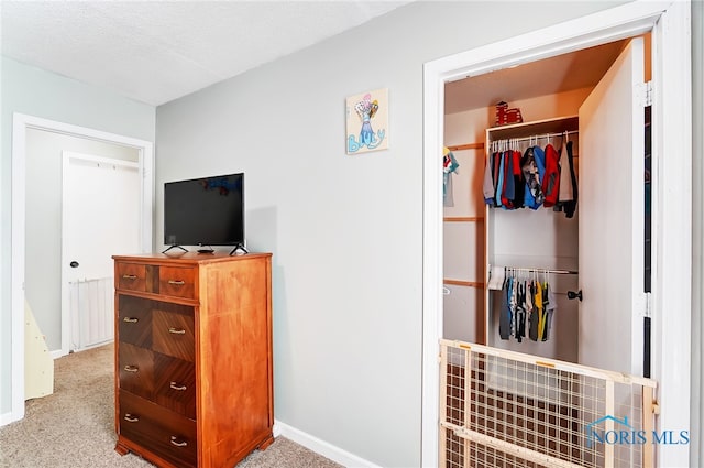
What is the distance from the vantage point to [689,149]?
104 cm

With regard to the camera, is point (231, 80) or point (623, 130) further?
point (231, 80)

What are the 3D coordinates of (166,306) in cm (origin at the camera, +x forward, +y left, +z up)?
(169, 98, -39)

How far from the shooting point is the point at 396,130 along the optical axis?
1602 millimetres

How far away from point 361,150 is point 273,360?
1.42 meters

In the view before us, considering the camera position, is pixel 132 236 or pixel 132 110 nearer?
pixel 132 110

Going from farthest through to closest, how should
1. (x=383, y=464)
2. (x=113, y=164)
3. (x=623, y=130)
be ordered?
1. (x=113, y=164)
2. (x=383, y=464)
3. (x=623, y=130)

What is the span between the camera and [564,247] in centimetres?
255

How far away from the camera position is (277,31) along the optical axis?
1.77 m

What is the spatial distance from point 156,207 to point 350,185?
81.3 inches

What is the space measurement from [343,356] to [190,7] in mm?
1975

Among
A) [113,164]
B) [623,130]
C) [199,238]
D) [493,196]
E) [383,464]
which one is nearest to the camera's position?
[623,130]

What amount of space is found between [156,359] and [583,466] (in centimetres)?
204

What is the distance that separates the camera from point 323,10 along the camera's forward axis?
1.60 metres

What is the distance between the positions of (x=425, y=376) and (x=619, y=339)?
82cm

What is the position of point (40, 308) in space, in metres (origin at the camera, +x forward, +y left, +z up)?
(3.10, 3.05, -0.73)

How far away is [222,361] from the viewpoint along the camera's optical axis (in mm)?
1662

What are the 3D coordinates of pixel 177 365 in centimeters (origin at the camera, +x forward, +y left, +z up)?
(166, 91, -68)

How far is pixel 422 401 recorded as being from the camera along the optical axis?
1.53 metres

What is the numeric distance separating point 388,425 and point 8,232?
8.94 feet

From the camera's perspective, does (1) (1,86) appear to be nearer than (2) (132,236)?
Yes

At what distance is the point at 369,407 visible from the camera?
5.60ft

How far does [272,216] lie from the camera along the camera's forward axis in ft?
6.86
